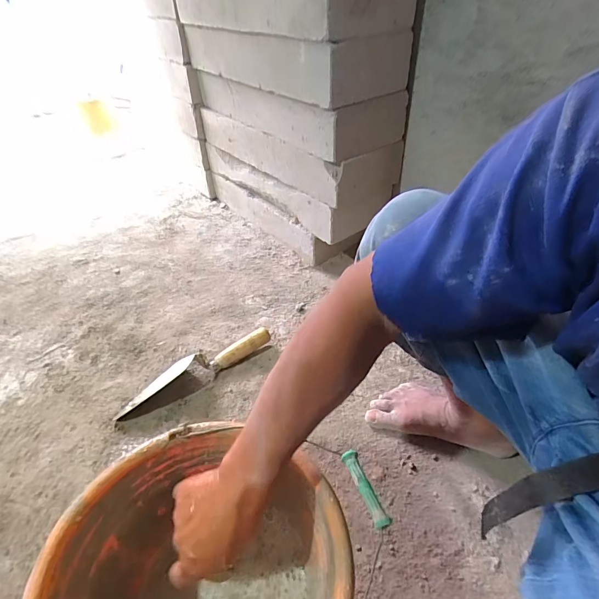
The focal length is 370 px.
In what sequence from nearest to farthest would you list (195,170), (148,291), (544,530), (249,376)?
1. (544,530)
2. (249,376)
3. (148,291)
4. (195,170)

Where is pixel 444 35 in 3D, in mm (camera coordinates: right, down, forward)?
(254, -463, 647)

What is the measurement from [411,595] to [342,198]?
0.67m

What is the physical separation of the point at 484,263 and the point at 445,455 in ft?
1.48

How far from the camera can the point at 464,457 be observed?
1.908ft

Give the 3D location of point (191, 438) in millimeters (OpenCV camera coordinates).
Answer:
(-125, 160, 426)

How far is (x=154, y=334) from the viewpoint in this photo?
2.651 ft

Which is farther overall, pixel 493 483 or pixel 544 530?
pixel 493 483

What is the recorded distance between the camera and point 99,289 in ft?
3.04

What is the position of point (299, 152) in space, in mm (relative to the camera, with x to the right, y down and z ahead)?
(-1, -318, 798)

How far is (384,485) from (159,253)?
824 millimetres

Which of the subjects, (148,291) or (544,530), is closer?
(544,530)

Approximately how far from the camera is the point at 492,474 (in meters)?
0.56

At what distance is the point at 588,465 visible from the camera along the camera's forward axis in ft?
0.94

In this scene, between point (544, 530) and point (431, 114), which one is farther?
point (431, 114)

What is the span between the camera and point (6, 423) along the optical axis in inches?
26.09

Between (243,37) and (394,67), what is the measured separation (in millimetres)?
329

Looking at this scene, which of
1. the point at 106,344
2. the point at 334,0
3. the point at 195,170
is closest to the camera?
the point at 334,0

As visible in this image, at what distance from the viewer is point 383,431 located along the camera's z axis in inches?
24.29

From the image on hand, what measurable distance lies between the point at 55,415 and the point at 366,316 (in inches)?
25.29

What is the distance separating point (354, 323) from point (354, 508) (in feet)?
1.14

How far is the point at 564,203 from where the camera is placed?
0.19 m

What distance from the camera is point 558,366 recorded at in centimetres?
32.5
